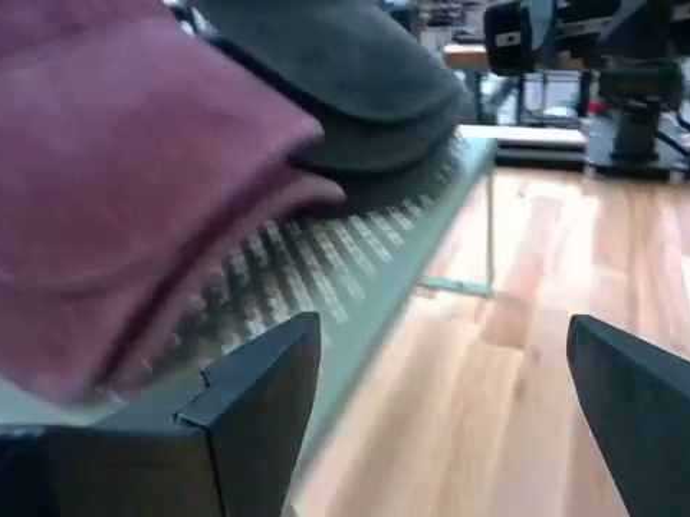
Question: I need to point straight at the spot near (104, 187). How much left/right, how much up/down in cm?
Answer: Left 11.4 centimeters / up 2.6 centimeters.

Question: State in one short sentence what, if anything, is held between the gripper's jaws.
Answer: The gripper isn't holding anything between its jaws.

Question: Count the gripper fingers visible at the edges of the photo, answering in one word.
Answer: Two

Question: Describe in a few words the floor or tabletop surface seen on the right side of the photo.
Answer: Light wood planks

